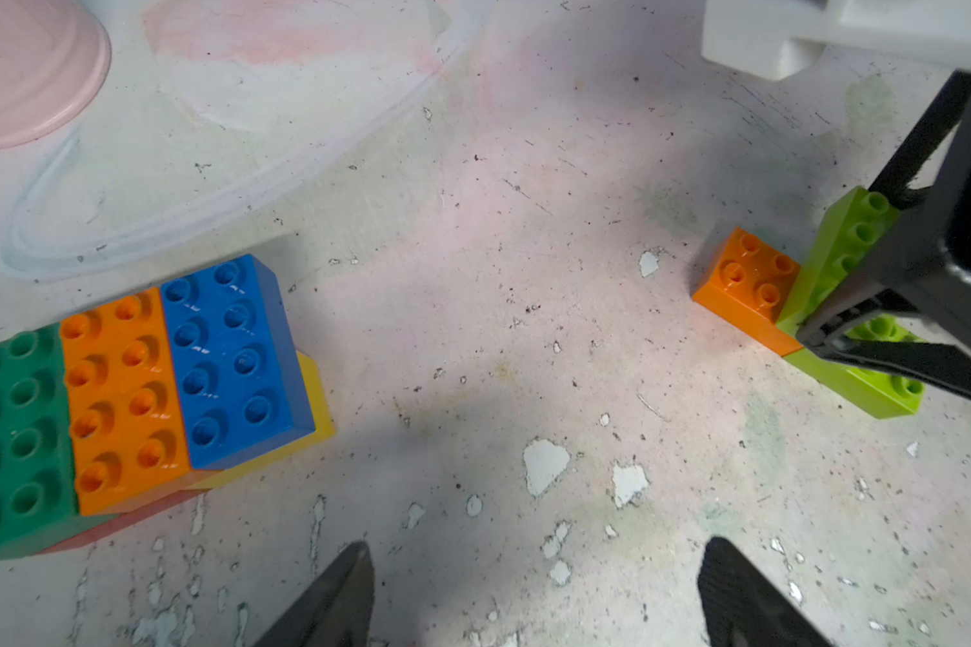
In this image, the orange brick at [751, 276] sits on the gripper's right.
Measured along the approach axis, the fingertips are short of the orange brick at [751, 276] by 0.11 m.
